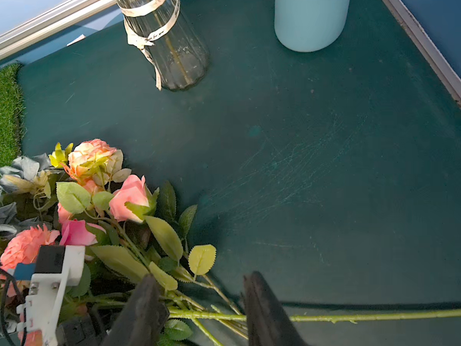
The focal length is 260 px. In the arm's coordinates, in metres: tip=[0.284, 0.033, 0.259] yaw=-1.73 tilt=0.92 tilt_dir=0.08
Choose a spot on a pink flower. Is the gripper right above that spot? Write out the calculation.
Pink flower: pixel (133, 192)
Going straight down, the gripper lands at: (261, 278)
Offset right in the image ≈ -0.160 m
Offset up in the image ≈ 0.098 m
Image right, in the arm's axes = (cos(yaw), sin(yaw)) = (cos(-1.73), sin(-1.73)) = (-0.159, -0.987)
Image up, in the arm's axes = (-sin(yaw), cos(yaw)) = (0.987, -0.159)
Move = offset right × image right + offset up × image up = -0.160 × (-0.159, -0.987) + 0.098 × (0.987, -0.159) = (0.122, 0.142) m
New position = tip + move = (0.284, 0.033) + (0.122, 0.142) = (0.406, 0.175) m
Length of the move = √(0.122² + 0.142²) = 0.187 m
Lined up (within 0.02 m)? 0.187 ≥ 0.02, so no
